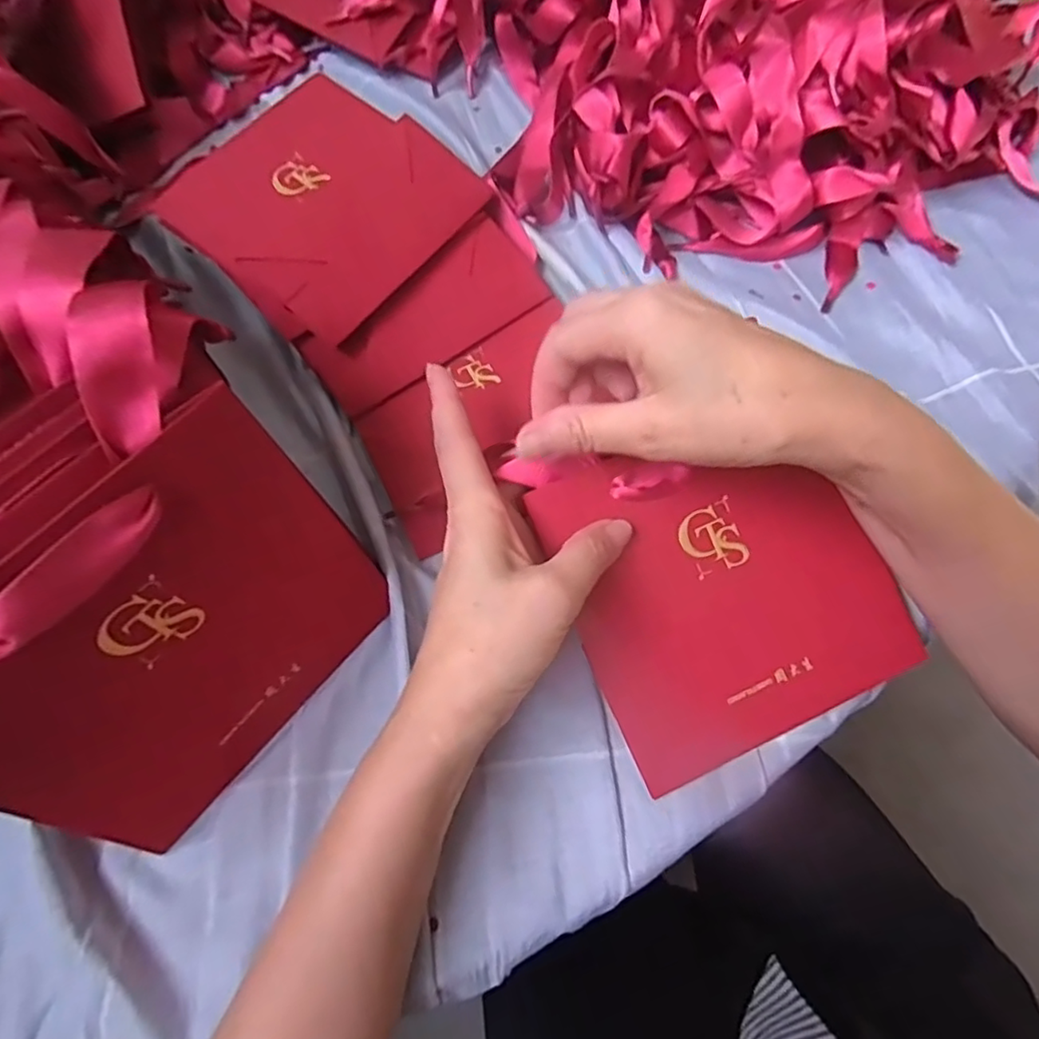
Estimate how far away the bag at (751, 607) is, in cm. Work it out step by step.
Endpoints: (563, 464), (716, 769)
Physical size ≈ 14.9 cm
Size in the image = √((716 - 563)² + (769 - 464)²) = 341 px
Focal length ≈ 620 px
Distance = focal length × physical size / size in the image = 620 × 14.9 / 341 = 27.1 cm
